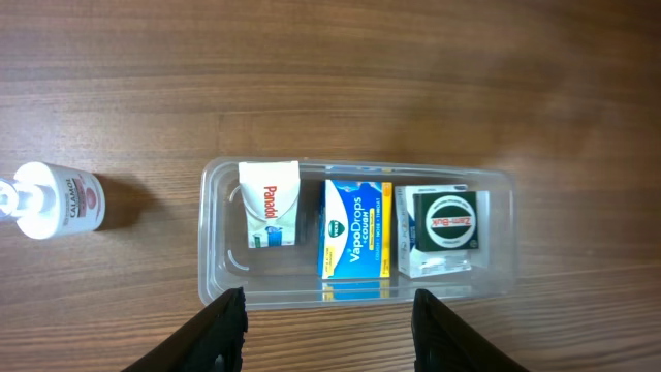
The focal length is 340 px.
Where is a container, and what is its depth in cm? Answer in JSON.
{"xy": [274, 270], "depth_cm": 39.0}
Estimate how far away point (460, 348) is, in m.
0.06
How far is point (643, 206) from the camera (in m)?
0.53
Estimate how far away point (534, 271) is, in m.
0.47
